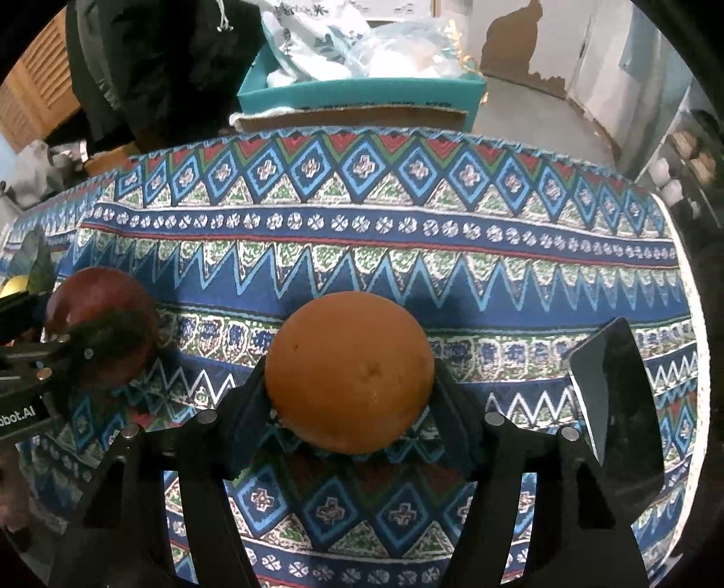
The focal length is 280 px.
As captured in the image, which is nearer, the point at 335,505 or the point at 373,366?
the point at 373,366

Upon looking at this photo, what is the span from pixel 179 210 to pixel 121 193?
76mm

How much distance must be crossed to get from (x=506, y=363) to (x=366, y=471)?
0.09m

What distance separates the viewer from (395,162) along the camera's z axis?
171 mm

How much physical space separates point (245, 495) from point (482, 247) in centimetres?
19.9

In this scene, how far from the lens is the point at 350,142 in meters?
0.18

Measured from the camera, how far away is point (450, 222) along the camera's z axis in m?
0.16

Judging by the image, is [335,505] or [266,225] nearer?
[335,505]

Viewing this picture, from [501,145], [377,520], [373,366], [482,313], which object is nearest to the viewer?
[373,366]

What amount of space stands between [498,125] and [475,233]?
0.99 m

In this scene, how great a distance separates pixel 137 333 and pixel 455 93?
0.43 metres

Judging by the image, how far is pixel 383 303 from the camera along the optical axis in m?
0.10

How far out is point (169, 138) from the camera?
22.44 inches

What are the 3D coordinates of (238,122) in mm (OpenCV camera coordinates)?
(-163, -248, 329)

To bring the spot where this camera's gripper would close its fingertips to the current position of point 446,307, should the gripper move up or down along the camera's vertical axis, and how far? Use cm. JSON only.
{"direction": "up", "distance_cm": 2.8}

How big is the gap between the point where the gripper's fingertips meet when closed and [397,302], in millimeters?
46

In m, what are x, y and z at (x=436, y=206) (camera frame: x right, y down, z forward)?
(0.055, -0.054, 0.166)

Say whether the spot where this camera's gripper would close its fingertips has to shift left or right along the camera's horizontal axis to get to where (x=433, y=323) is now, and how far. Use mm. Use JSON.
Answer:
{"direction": "right", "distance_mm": 44}

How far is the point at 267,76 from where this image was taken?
0.37 m

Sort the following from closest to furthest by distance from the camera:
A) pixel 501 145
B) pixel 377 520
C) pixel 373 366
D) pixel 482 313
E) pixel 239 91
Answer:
pixel 373 366 < pixel 377 520 < pixel 482 313 < pixel 501 145 < pixel 239 91

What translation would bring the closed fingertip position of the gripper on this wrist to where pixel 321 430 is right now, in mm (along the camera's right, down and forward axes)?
(-11, 8, -46)

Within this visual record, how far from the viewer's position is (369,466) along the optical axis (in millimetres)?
120

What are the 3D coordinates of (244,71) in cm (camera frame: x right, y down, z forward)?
(-20.2, -42.2, 38.1)

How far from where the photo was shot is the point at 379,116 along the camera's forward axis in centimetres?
33.2

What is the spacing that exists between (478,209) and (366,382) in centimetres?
14.1

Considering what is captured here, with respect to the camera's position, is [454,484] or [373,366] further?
[454,484]

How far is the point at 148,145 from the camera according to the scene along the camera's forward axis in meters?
0.57
